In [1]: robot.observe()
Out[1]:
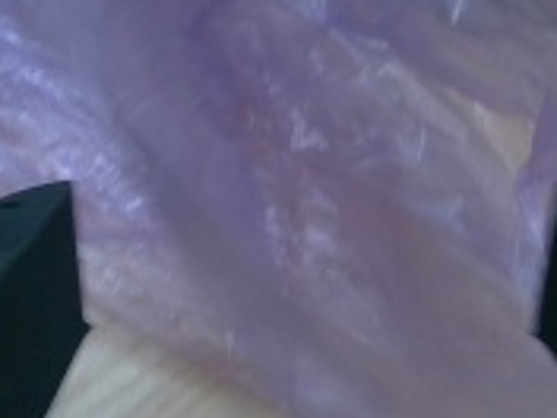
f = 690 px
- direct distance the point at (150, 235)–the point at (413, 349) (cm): 6.7
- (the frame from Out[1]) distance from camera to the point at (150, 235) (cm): 16.6
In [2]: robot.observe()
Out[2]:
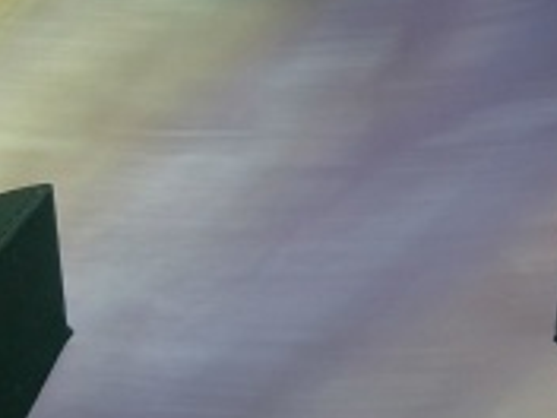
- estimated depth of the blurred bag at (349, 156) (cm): 19.6
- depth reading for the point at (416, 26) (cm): 22.8
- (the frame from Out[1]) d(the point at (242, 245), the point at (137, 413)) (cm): 4.5
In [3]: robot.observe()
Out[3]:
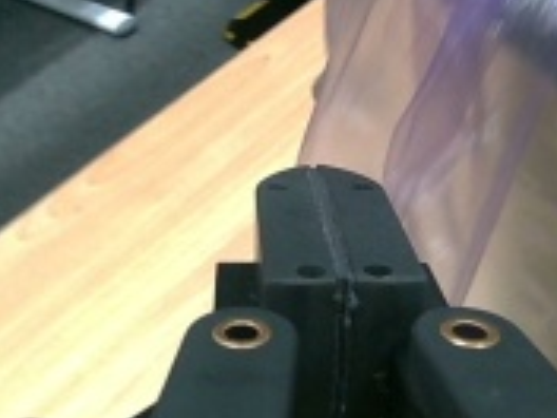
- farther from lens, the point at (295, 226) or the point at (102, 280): point at (102, 280)
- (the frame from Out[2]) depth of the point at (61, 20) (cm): 23.5
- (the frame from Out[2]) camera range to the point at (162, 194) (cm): 19.0
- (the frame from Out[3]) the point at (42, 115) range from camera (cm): 155.8
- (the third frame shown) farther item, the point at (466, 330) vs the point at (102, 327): point at (102, 327)
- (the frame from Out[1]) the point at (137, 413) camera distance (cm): 14.4
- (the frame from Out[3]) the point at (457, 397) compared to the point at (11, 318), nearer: point at (457, 397)
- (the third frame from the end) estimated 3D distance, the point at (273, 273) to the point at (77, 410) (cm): 5.2
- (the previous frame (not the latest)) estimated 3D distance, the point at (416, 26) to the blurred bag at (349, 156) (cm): 6.1
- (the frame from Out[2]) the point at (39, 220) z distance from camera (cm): 9.1
